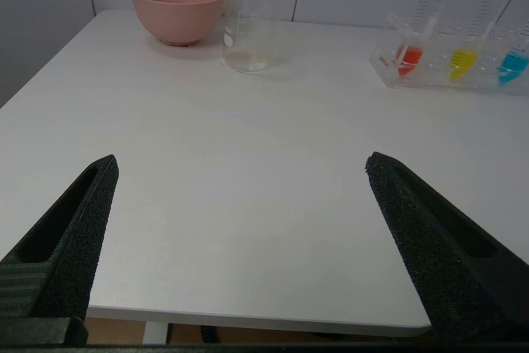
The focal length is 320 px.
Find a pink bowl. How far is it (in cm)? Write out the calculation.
Location: (180, 21)
Edge pixels: (141, 22), (217, 22)
Size in pixels = 217 - 141 = 76 px
Actual size ~ 11.6 cm
Distance from the camera = focal length * actual size / size in pixels = 320 * 11.6 / 76 = 48.8 cm
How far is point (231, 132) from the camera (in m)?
0.354
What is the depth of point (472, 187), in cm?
31.0
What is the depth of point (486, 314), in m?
0.065
